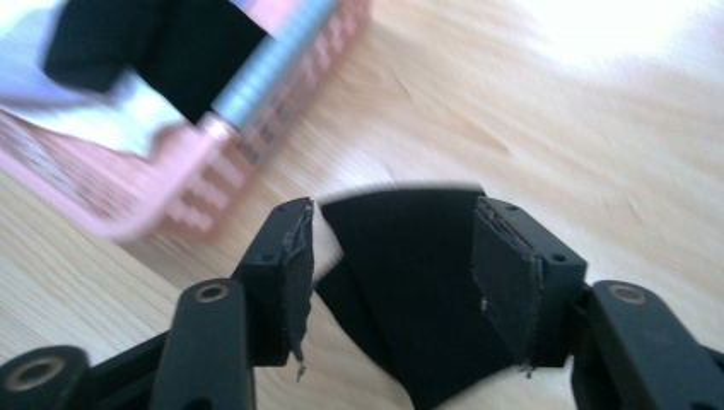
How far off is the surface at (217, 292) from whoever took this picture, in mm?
68 millimetres

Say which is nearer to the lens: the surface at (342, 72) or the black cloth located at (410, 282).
the black cloth located at (410, 282)

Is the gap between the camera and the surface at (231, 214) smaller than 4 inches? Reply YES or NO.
NO

